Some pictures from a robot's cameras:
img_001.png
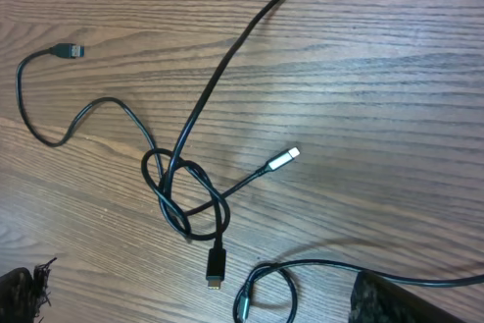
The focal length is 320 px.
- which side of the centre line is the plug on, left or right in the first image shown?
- Left.
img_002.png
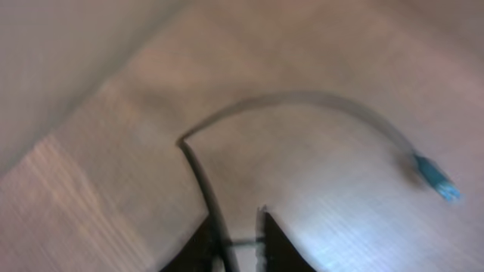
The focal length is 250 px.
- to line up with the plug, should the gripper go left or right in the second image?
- Right.
